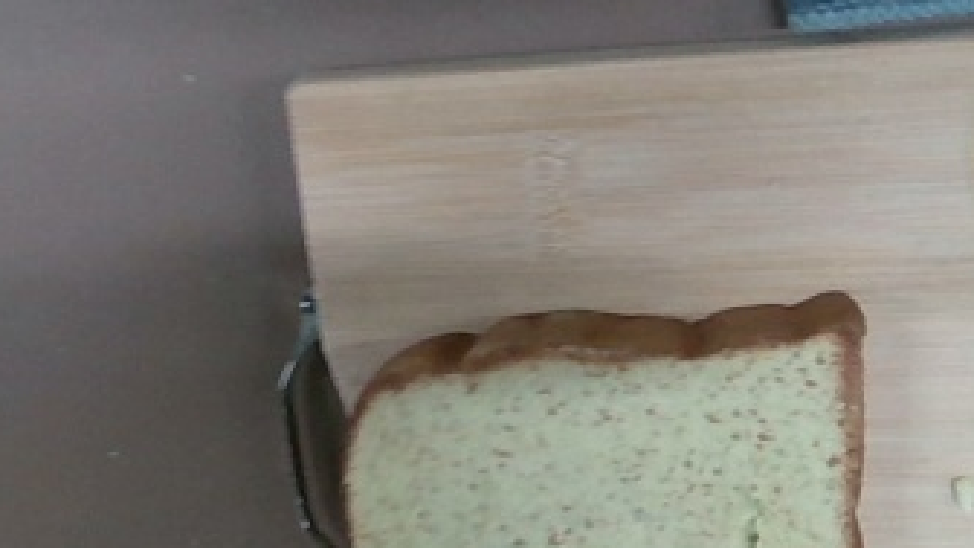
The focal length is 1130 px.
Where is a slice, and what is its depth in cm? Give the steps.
Pixel: (563, 468)
Edge pixels: (349, 501), (859, 492)
Size in the image = √((859 - 349)² + (501 - 492)²) = 510 px
Actual size ≈ 13.9 cm
Distance = focal length · actual size / size in the image = 1130 · 13.9 / 510 = 30.8 cm
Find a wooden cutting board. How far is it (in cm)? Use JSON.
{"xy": [694, 184], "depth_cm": 29.2}
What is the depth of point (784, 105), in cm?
28.1
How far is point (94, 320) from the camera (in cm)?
34.8
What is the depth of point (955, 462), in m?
0.305
